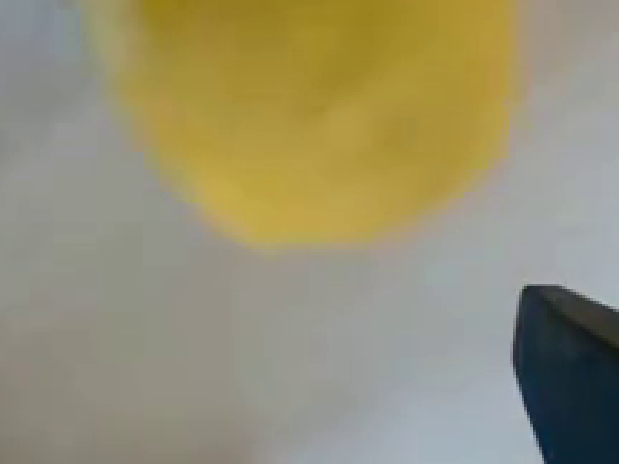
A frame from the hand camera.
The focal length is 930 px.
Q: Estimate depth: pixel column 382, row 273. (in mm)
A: about 179mm
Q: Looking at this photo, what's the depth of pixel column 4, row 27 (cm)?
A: about 13.3cm
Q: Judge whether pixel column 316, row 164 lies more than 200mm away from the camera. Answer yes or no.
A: no
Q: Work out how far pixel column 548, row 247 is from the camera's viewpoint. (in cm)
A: about 17.7cm
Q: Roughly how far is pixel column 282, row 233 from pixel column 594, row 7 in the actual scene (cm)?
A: about 6.1cm
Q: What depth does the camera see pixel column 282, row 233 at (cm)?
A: about 11.6cm
